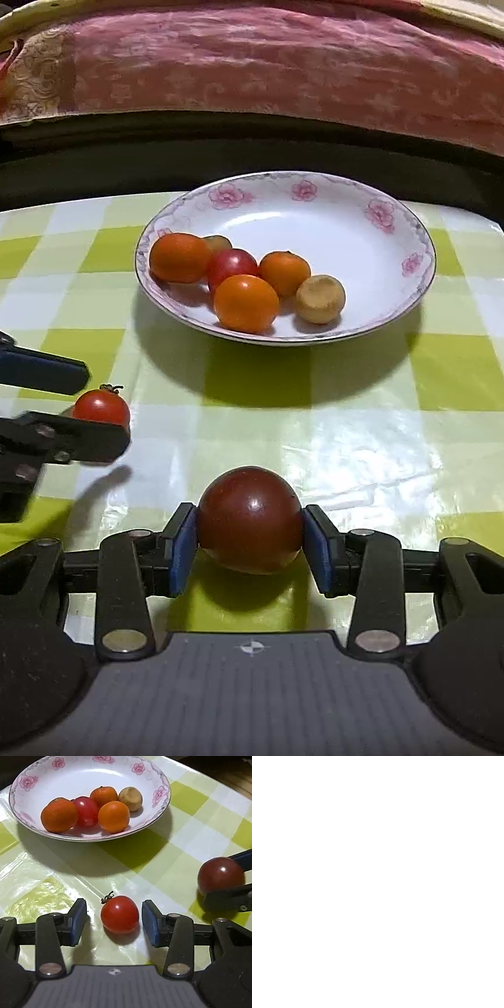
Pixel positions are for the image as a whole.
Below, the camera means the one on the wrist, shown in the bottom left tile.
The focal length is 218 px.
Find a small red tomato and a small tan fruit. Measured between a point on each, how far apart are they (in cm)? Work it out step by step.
Small red tomato: pixel (119, 914), depth ≈ 15.3 cm
Small tan fruit: pixel (130, 799), depth ≈ 22.7 cm
Gap across the image ≈ 10.3 cm
Depth gap = 22.7 − 15.3 = 7.4 cm
Straight-line distance = √(gap across the image² + depth gap²) = √(10.3² + 7.4²) = 12.7 cm
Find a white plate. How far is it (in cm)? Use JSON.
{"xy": [83, 767], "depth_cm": 29.3}
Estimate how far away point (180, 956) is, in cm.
6.6
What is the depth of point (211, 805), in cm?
27.1
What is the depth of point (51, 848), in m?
0.216
